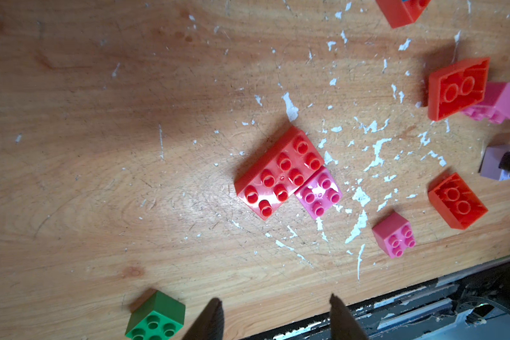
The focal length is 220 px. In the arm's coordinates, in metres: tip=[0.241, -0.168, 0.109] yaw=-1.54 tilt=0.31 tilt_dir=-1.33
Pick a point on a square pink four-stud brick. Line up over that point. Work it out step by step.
Square pink four-stud brick: pixel (319, 192)
Going straight down, the gripper lands at: (238, 206)
Gap right in the picture ≈ 0.062 m
Gap up in the picture ≈ 0.011 m
Picture right, in the arm's axes = (cos(yaw), sin(yaw)) = (cos(-1.54), sin(-1.54)) = (0.031, -1.000)
Picture up, in the arm's axes = (-sin(yaw), cos(yaw)) = (1.000, 0.031)
Move = gap right × picture right + gap up × picture up = 0.062 × (0.031, -1.000) + 0.011 × (1.000, 0.031) = (0.013, -0.062) m
New position = tip + move = (0.241, -0.168) + (0.013, -0.062) = (0.254, -0.230) m
Length of the move = √(0.013² + (-0.062)²) = 0.063 m
Lined up already (within 0.02 m)? 0.063 ≥ 0.02, so no
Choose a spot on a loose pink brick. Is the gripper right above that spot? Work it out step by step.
Loose pink brick: pixel (394, 234)
Going straight down, the gripper lands at: (238, 206)
Gap right in the picture ≈ 0.151 m
Gap up in the picture ≈ -0.044 m
Picture right, in the arm's axes = (cos(yaw), sin(yaw)) = (cos(-1.54), sin(-1.54)) = (0.031, -1.000)
Picture up, in the arm's axes = (-sin(yaw), cos(yaw)) = (1.000, 0.031)
Move = gap right × picture right + gap up × picture up = 0.151 × (0.031, -1.000) + (-0.044) × (1.000, 0.031) = (-0.039, -0.152) m
New position = tip + move = (0.241, -0.168) + (-0.039, -0.152) = (0.202, -0.320) m
Length of the move = √((-0.039)² + (-0.152)²) = 0.157 m
Lined up (within 0.02 m)? 0.157 ≥ 0.02, so no
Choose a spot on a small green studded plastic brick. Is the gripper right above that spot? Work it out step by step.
Small green studded plastic brick: pixel (154, 319)
Going straight down, the gripper lands at: (238, 206)
Gap right in the picture ≈ -0.074 m
Gap up in the picture ≈ -0.074 m
Picture right, in the arm's axes = (cos(yaw), sin(yaw)) = (cos(-1.54), sin(-1.54)) = (0.031, -1.000)
Picture up, in the arm's axes = (-sin(yaw), cos(yaw)) = (1.000, 0.031)
Move = gap right × picture right + gap up × picture up = -0.074 × (0.031, -1.000) + (-0.074) × (1.000, 0.031) = (-0.076, 0.072) m
New position = tip + move = (0.241, -0.168) + (-0.076, 0.072) = (0.165, -0.096) m
Length of the move = √((-0.076)² + 0.072²) = 0.105 m
Lined up (within 0.02 m)? 0.105 ≥ 0.02, so no
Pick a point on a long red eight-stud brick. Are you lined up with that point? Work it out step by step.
Long red eight-stud brick: pixel (273, 173)
Going straight down, the gripper lands at: (238, 206)
Gap right in the picture ≈ 0.025 m
Gap up in the picture ≈ 0.030 m
Picture right, in the arm's axes = (cos(yaw), sin(yaw)) = (cos(-1.54), sin(-1.54)) = (0.031, -1.000)
Picture up, in the arm's axes = (-sin(yaw), cos(yaw)) = (1.000, 0.031)
Move = gap right × picture right + gap up × picture up = 0.025 × (0.031, -1.000) + 0.030 × (1.000, 0.031) = (0.031, -0.024) m
New position = tip + move = (0.241, -0.168) + (0.031, -0.024) = (0.272, -0.192) m
Length of the move = √(0.031² + (-0.024)²) = 0.039 m
Lined up (within 0.02 m)? 0.039 ≥ 0.02, so no
